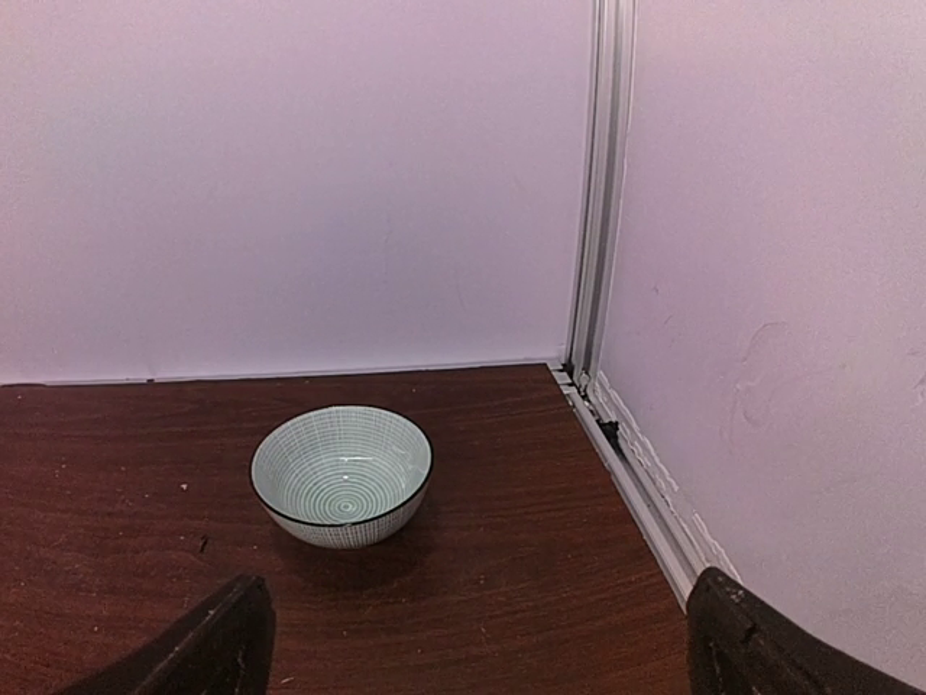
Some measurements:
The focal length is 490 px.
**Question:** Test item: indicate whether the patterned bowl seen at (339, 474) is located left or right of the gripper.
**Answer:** Left.

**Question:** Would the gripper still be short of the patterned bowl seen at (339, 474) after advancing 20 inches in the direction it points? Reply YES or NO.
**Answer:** NO.

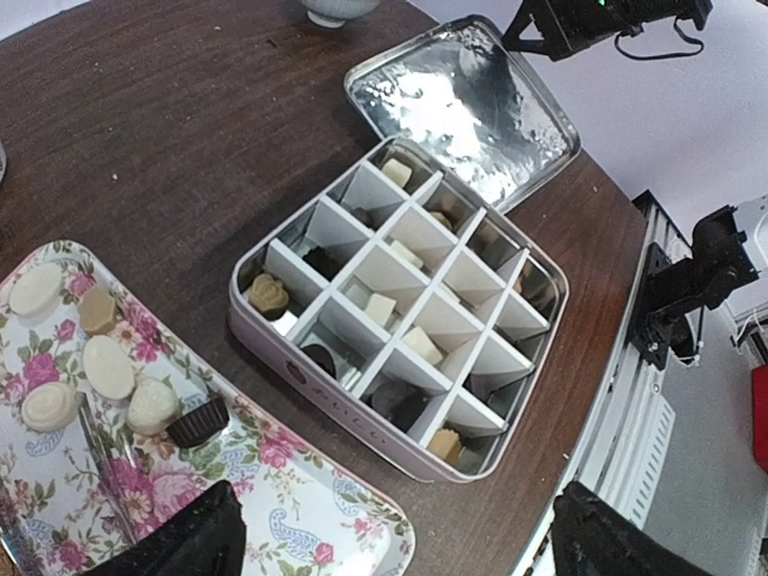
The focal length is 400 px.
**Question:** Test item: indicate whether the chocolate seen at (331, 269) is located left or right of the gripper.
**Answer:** Left.

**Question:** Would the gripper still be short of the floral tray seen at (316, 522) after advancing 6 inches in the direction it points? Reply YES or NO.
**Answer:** NO.

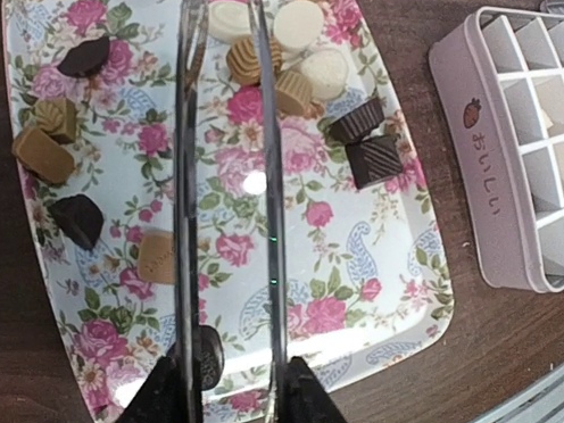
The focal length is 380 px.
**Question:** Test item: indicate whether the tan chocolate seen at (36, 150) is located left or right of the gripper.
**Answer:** Left.

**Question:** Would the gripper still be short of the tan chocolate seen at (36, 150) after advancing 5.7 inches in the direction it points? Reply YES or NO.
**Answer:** NO.

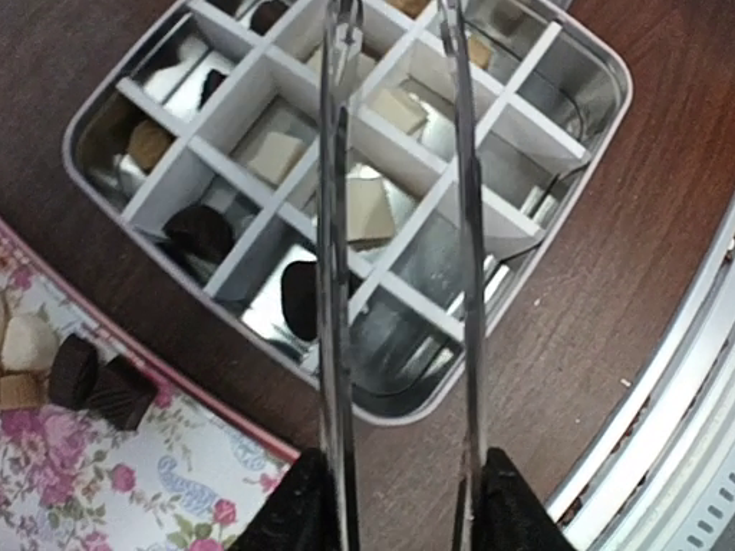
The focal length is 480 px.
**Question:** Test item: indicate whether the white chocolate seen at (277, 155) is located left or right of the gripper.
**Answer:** Left.

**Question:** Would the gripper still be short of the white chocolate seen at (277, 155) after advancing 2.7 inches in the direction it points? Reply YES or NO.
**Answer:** YES.

